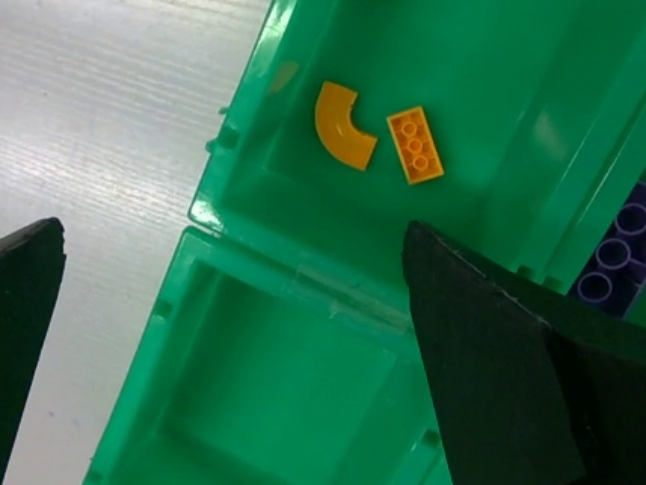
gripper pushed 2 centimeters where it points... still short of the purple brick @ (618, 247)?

Yes

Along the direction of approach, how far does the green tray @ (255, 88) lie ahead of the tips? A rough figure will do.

About 7 centimeters

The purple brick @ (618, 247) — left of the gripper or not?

No

